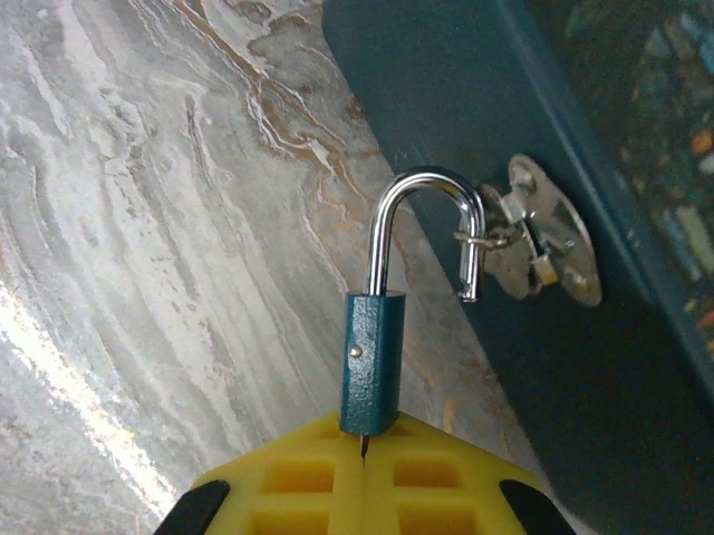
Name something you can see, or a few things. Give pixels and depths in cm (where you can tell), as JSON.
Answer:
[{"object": "padlock", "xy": [372, 362], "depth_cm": 7.5}, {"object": "round metal hasp", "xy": [547, 240]}, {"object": "bright steel shackle", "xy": [423, 184], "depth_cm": 7.7}]

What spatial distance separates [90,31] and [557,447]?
165mm

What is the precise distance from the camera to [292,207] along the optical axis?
0.395ft

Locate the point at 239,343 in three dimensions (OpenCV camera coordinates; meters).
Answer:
(-0.032, 0.020, 0.116)

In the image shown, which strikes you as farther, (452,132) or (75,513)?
(75,513)

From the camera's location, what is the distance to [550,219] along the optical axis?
0.220 feet

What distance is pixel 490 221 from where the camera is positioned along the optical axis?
3.15 inches

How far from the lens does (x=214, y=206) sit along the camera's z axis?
0.388 feet

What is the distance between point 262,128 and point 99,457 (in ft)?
0.316

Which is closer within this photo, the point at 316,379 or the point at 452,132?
the point at 452,132

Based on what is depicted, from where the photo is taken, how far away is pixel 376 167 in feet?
0.407

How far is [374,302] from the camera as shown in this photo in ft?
0.249

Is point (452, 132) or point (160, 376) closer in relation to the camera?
point (452, 132)

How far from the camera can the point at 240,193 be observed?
0.119 meters

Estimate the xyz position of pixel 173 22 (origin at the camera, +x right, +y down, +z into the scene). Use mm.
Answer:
(-52, -69, 122)

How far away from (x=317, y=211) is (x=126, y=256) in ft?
0.171

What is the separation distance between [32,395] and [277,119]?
0.096 meters

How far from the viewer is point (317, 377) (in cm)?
11.7
